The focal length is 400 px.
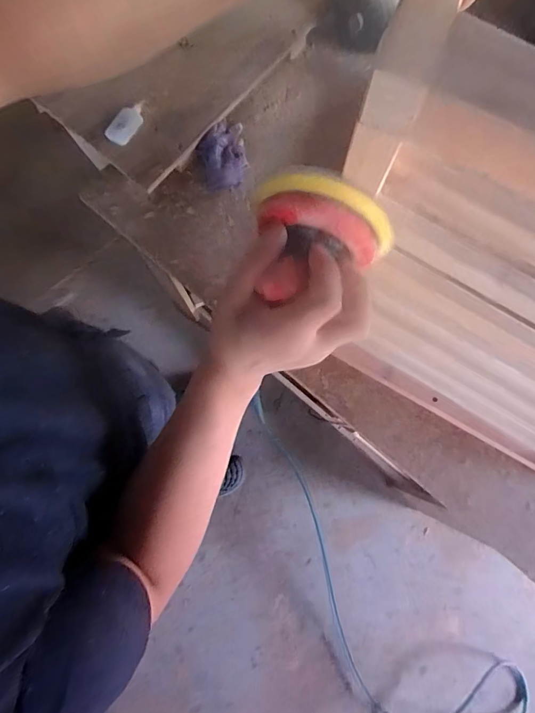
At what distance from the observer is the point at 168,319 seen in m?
1.471

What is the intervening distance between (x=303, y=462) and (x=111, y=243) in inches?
40.63

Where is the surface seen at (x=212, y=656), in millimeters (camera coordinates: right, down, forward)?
(-170, 922, 1240)

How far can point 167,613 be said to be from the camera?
1.252 meters

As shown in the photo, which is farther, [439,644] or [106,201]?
[439,644]

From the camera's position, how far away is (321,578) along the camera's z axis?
1301mm

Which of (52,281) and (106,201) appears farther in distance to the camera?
(52,281)

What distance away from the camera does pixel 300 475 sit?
4.599ft

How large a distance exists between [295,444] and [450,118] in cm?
131.9

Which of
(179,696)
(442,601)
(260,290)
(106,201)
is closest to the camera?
(260,290)

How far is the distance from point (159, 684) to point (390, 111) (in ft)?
5.048

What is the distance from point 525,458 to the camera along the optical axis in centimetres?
70.9

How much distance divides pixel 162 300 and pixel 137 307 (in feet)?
0.299

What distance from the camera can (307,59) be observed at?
2.850 feet

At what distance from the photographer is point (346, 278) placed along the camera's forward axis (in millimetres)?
314

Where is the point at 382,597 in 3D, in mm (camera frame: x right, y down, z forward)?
(370, 778, 1300)

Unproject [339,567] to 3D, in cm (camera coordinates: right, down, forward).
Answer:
(23.4, 68.8, 131.7)

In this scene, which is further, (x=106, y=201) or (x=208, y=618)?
(x=208, y=618)

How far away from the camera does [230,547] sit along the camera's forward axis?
1326 mm

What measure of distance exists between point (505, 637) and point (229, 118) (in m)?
1.650

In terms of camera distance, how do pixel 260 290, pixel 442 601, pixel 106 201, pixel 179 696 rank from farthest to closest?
pixel 442 601, pixel 179 696, pixel 106 201, pixel 260 290

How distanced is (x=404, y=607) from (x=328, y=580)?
26.2 centimetres

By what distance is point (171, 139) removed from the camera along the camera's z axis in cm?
79.1
